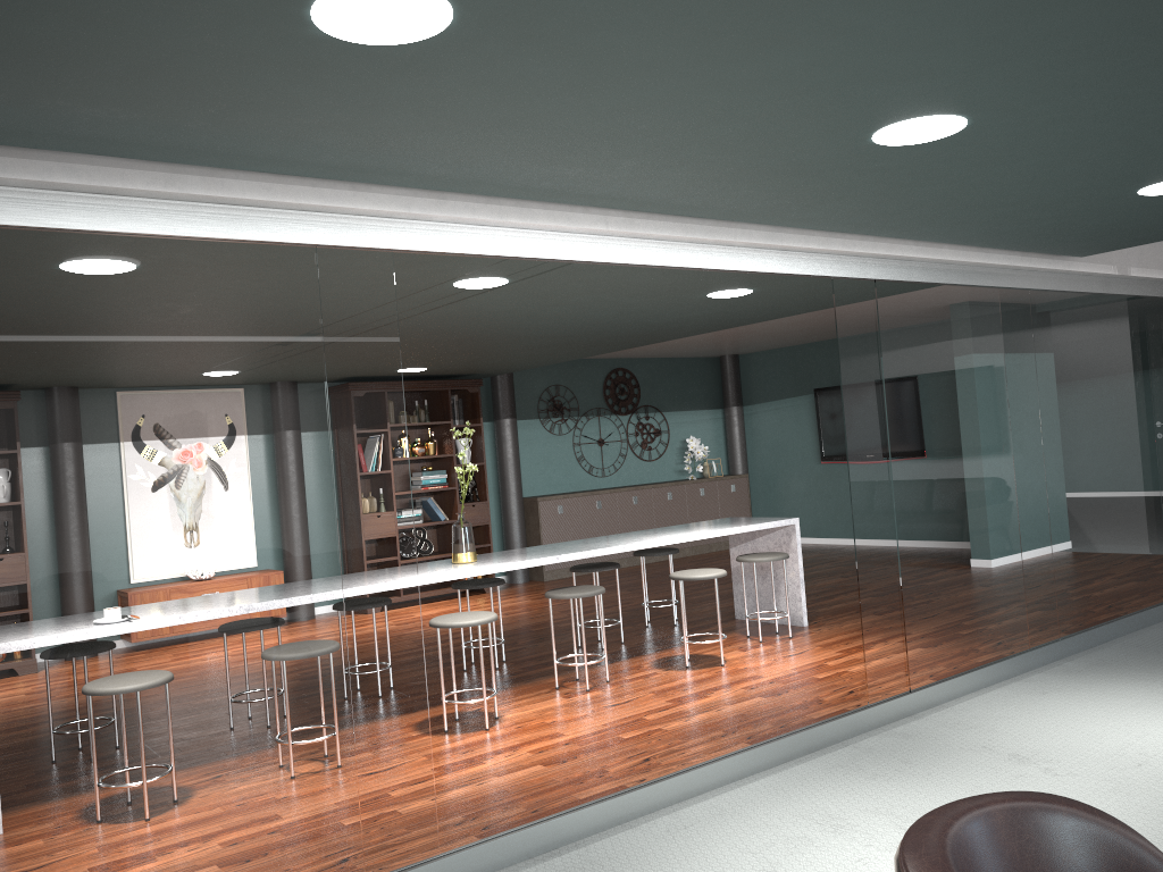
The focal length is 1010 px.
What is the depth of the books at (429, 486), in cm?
923.7
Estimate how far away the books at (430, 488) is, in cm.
923.5
